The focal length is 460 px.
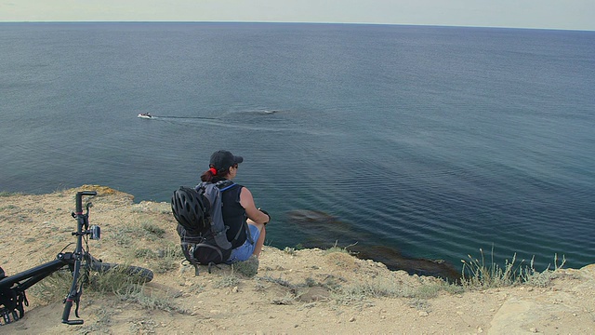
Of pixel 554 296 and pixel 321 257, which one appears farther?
pixel 321 257

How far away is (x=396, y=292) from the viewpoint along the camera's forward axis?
6.27m

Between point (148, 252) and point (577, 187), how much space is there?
20425 mm

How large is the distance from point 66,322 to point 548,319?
4.89 meters

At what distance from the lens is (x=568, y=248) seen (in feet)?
50.5

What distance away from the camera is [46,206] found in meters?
11.6

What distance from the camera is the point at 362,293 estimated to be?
6.03 meters

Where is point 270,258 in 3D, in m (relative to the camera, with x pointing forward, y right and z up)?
(9.57, -0.57, -1.87)

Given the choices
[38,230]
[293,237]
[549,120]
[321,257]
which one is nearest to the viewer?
[38,230]

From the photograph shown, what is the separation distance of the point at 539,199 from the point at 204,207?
18067 millimetres

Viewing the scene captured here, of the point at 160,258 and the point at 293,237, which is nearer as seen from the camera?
the point at 160,258

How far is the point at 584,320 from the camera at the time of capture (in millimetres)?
4973

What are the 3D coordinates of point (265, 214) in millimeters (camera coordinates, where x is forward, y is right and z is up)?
(6207, -430, -630)

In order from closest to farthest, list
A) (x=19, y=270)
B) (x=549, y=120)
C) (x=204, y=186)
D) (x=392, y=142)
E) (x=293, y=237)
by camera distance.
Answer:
1. (x=204, y=186)
2. (x=19, y=270)
3. (x=293, y=237)
4. (x=392, y=142)
5. (x=549, y=120)

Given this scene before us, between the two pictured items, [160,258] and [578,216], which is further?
[578,216]

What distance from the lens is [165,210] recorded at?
37.0ft

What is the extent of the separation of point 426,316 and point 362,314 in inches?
28.9

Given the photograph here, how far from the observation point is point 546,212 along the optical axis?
59.2 ft

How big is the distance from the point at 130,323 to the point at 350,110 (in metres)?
33.1

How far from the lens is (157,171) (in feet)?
72.3

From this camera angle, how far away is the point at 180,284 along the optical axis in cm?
615

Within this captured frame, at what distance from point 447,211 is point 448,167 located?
614 cm

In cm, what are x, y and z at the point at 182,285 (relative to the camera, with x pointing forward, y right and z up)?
(611, -152, -155)
